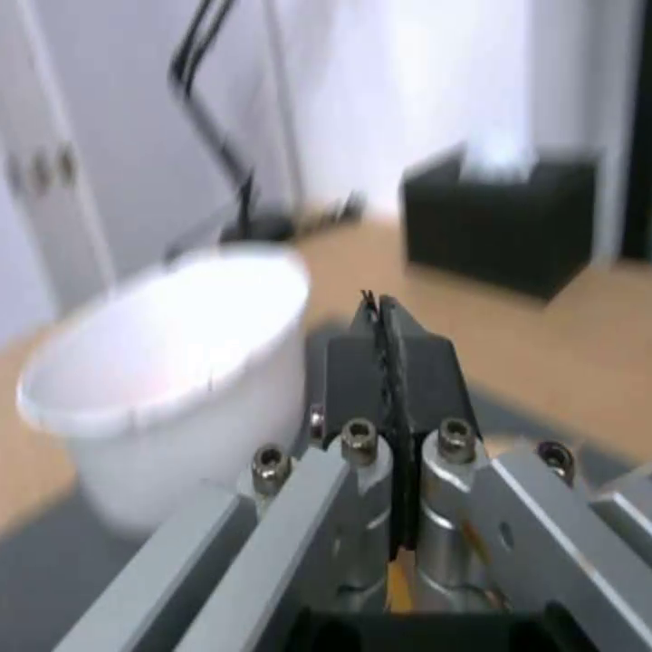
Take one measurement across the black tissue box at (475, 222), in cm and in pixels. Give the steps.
Actual span ~ 22.5 cm
Edge pixels: (404, 218), (592, 231)
Span in pixels = sqrt((592 - 404)**2 + (231 - 218)**2) = 188 px
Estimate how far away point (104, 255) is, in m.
0.97
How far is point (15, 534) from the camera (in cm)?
33.6
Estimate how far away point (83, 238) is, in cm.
94.6
